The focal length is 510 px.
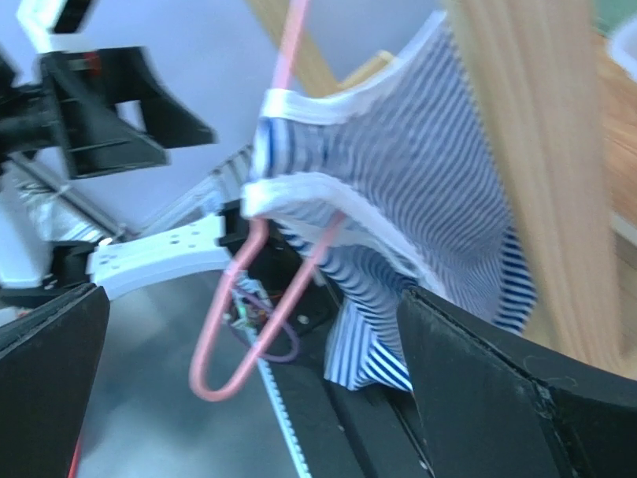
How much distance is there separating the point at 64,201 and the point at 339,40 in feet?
1.764

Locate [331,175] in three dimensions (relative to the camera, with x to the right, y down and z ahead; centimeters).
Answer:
(0.6, -3.2, 25.4)

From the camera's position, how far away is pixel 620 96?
2.104ft

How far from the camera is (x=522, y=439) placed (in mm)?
83

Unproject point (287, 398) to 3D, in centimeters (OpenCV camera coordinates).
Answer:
(-3.9, 19.5, 62.1)

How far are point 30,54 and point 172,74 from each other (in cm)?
21.1

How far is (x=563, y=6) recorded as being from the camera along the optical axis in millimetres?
201

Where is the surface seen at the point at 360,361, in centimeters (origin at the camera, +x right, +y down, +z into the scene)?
(4.4, 13.6, 57.8)

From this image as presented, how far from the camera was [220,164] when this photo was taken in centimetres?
93.4

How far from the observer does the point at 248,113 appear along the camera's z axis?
0.898 metres

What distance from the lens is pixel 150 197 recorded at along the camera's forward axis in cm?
92.3

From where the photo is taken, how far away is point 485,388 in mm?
95

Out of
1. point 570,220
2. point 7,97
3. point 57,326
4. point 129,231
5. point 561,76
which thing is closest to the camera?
point 57,326

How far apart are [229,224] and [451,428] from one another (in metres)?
0.530

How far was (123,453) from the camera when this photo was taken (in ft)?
2.236

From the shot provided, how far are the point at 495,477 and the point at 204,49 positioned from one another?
798mm

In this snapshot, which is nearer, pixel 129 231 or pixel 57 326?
pixel 57 326

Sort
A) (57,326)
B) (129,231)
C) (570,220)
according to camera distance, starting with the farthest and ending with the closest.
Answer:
(129,231)
(570,220)
(57,326)

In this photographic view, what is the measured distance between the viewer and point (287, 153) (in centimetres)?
22.9

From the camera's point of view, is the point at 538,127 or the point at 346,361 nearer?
the point at 538,127

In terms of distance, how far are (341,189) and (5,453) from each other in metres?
0.194

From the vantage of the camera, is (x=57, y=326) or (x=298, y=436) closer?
(x=57, y=326)

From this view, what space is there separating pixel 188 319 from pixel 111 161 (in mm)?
419
